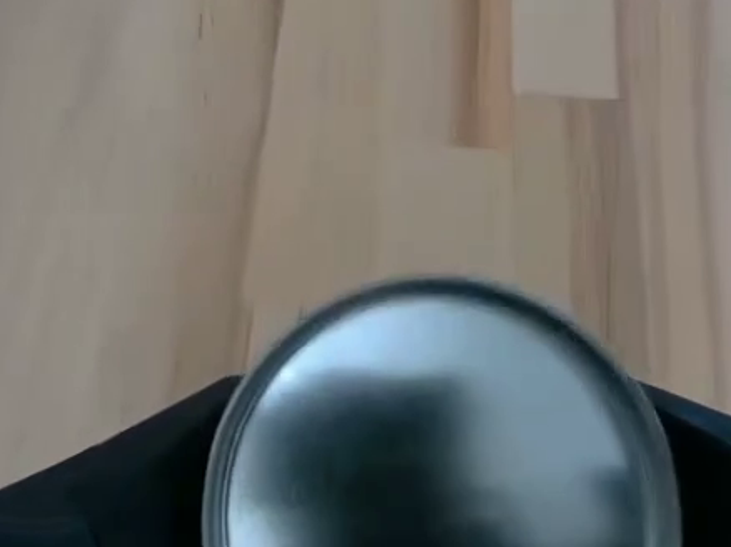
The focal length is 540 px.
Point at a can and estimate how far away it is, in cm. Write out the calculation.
Pixel: (441, 464)
Edge pixels: (216, 439), (665, 439)
Apparent span = 665 − 216 = 449 px
Physical span ≈ 6.5 cm
Depth = focal length × physical span ÷ apparent span = 540 × 6.5 ÷ 449 = 7.8 cm
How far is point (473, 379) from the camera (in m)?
0.082
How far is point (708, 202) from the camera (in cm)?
19.8
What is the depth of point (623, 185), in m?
0.199
